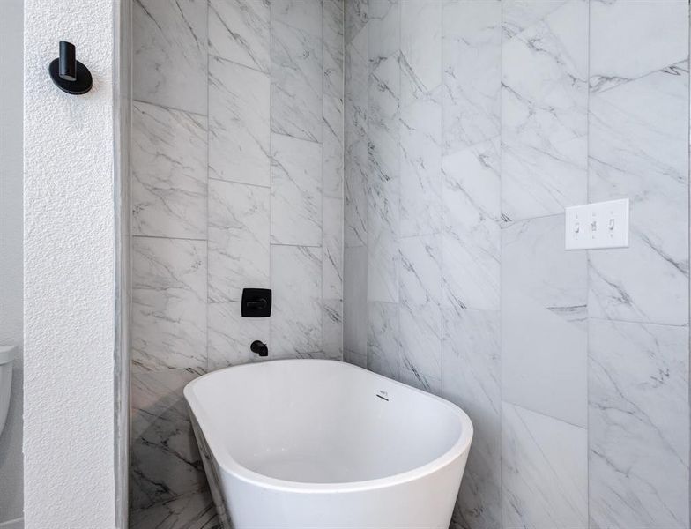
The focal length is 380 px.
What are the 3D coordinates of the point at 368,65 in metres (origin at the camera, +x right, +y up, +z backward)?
(0.12, 1.05, -2.02)

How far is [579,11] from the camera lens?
107 cm

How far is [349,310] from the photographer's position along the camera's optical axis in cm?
217

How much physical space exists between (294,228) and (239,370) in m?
0.78

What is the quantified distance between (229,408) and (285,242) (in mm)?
852

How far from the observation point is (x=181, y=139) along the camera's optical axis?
5.88 feet

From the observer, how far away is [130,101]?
1.43m

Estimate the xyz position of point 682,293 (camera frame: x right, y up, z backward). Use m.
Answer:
(0.75, -0.06, -0.86)

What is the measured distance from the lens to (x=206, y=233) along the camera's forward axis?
72.4 inches

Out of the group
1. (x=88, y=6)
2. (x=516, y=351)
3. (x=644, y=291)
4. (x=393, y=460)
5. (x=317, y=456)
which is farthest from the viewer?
(x=317, y=456)

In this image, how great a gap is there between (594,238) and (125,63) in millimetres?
1370

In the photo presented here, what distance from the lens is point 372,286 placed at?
77.6 inches

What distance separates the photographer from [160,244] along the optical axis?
1.72m

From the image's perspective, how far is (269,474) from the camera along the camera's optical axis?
1.64 m

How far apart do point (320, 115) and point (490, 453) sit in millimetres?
1834

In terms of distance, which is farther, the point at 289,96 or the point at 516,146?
the point at 289,96

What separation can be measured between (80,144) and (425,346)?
1350mm

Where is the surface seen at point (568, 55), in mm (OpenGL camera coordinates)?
(639, 598, -1101)

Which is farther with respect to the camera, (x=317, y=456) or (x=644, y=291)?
(x=317, y=456)

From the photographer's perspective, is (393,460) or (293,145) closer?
(393,460)

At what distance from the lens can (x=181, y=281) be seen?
1770 mm

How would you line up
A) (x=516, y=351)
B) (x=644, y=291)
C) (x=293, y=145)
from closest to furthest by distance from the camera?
1. (x=644, y=291)
2. (x=516, y=351)
3. (x=293, y=145)

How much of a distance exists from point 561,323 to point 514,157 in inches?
21.3
